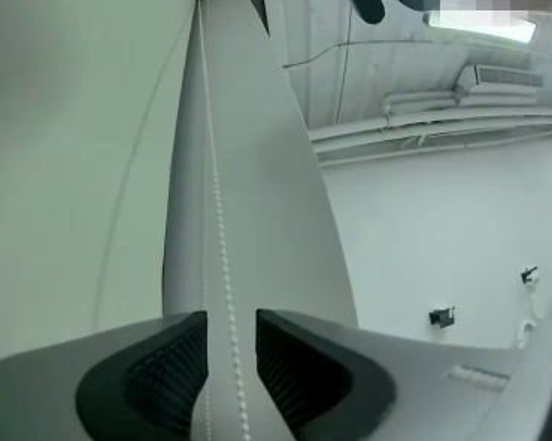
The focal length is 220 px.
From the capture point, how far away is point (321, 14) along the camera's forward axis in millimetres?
1163

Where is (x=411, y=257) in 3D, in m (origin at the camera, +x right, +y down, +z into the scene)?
(1.194, 0.327, 1.901)

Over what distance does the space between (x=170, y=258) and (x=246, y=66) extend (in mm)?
434

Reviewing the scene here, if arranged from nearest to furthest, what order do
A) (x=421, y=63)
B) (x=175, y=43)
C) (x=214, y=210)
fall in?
1. (x=214, y=210)
2. (x=175, y=43)
3. (x=421, y=63)

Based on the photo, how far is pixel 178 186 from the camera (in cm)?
32.5

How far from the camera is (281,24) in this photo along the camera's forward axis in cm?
104.1

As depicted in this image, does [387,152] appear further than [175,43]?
Yes

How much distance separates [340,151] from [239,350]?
2199 mm

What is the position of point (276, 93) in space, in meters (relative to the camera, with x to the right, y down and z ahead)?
(0.008, -0.237, 0.386)

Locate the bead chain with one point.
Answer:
[220, 224]

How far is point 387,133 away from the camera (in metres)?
1.862

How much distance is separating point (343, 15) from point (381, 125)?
0.883 meters

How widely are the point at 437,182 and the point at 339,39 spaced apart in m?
1.663

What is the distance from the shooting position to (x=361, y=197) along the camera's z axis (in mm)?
2094

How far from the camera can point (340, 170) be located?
2194mm

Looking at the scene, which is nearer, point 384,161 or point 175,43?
point 175,43

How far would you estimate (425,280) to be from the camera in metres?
1.821

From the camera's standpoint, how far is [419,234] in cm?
196.0
